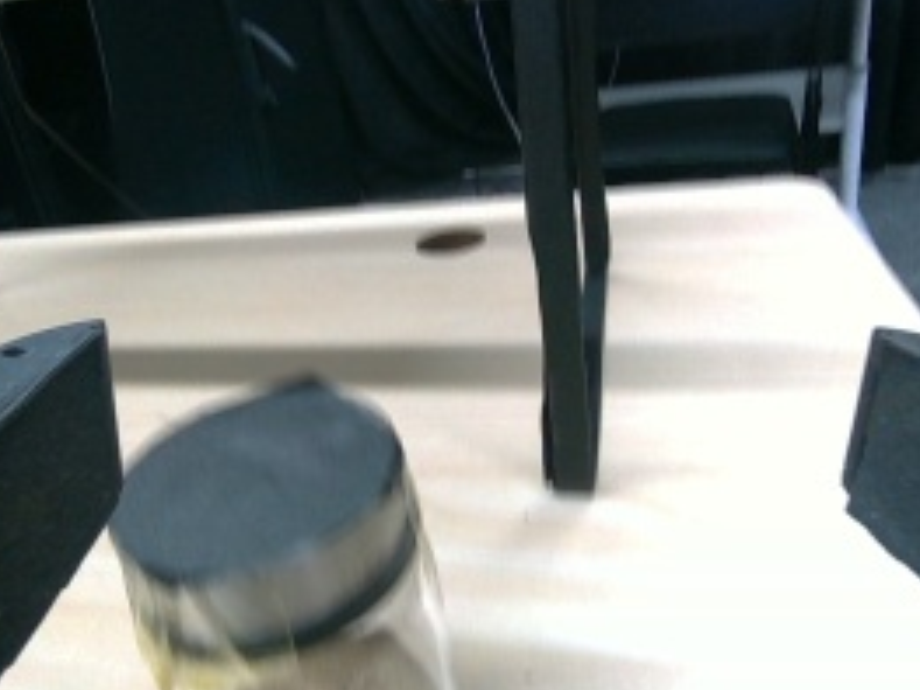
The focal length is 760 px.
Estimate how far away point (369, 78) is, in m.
2.382
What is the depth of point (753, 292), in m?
0.394
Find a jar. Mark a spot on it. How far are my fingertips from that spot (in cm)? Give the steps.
Where the fingertips would meet: pixel (467, 341), depth ≈ 11.2 cm
Jar: pixel (267, 534), depth ≈ 12.4 cm
Ahead = object depth - fingertip depth = 12.4 - 11.2 = 1.2 cm
Right of the fingertips ≈ -3.2 cm
Down from the fingertips ≈ 3.2 cm
Distance = √(ahead² + right² + down²) = √(1.2² + (-3.2)² + 3.2²) = 4.7 cm
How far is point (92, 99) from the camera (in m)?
1.833
